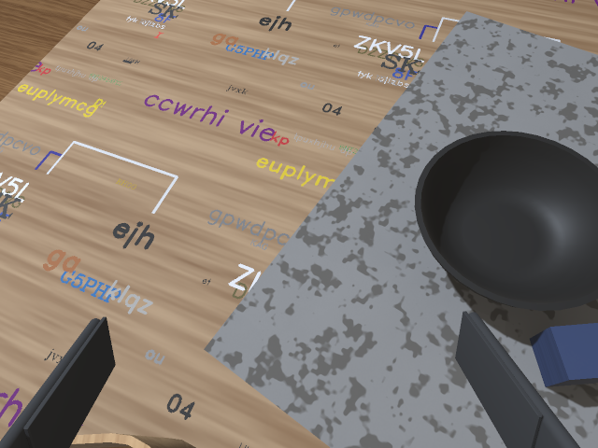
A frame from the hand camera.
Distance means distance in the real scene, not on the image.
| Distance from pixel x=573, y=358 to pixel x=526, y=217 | 8.0 centimetres |
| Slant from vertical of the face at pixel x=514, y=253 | 90° |
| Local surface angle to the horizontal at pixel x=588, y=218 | 53° |
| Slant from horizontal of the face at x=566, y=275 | 46° |
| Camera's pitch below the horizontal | 61° |
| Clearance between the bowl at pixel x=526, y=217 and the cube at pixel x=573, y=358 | 0.7 centimetres |
